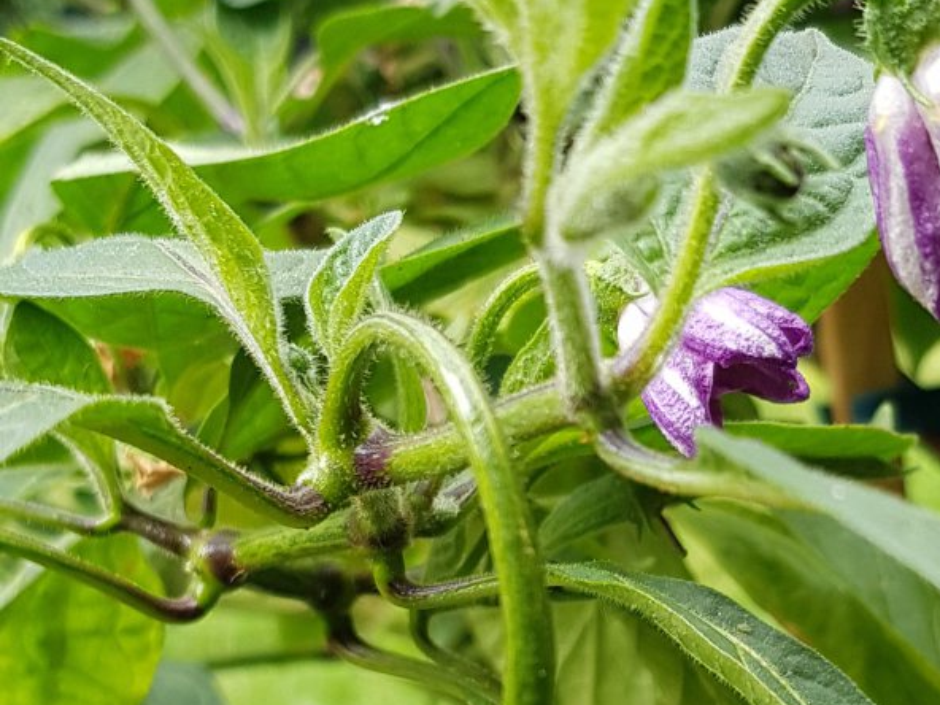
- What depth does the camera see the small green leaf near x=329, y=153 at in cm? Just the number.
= 28
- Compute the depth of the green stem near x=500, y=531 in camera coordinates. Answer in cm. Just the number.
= 20
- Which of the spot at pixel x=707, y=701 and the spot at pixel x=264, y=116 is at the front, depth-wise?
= spot at pixel x=707, y=701
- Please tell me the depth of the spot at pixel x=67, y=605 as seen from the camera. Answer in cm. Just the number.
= 30
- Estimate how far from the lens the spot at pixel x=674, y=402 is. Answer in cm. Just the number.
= 25
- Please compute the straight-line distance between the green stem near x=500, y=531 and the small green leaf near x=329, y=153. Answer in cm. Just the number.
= 9
